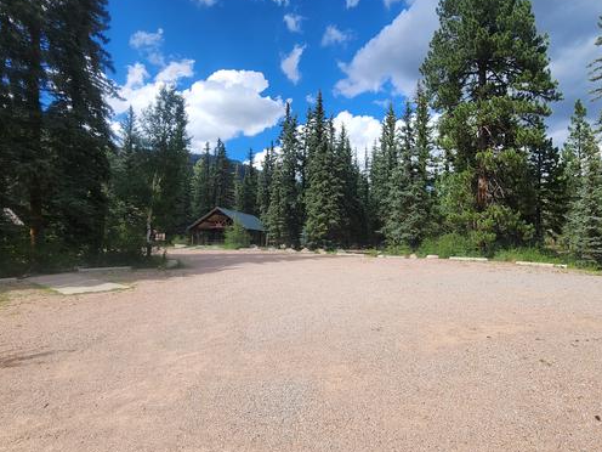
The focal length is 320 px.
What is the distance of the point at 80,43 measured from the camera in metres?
15.4

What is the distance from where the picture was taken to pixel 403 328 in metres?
5.29

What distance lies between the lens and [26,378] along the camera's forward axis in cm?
414

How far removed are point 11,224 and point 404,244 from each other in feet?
72.9

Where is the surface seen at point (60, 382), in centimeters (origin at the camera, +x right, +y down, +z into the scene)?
(-263, 173, 400)

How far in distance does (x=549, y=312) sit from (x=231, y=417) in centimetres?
617

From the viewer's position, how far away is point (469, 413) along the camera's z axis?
280 cm

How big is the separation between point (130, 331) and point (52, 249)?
9.90m

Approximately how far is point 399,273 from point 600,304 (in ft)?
21.9

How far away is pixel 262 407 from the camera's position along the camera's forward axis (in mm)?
3173

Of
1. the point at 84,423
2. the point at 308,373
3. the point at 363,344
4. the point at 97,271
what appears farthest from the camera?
the point at 97,271

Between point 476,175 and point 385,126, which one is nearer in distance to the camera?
point 476,175

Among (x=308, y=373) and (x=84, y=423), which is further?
(x=308, y=373)

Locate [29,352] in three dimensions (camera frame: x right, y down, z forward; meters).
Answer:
(-3.63, 1.73, 4.95)

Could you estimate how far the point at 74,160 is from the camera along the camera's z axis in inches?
580

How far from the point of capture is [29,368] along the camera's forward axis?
4.41 meters

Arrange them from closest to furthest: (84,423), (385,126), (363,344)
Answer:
(84,423) < (363,344) < (385,126)

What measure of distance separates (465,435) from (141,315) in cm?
614

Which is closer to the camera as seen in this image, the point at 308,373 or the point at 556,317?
the point at 308,373

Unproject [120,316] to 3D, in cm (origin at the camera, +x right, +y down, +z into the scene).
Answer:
(-338, 173, 675)

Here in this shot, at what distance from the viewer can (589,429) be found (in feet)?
8.01

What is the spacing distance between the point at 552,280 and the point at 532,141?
9.30 m

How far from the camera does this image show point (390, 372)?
3.72 metres
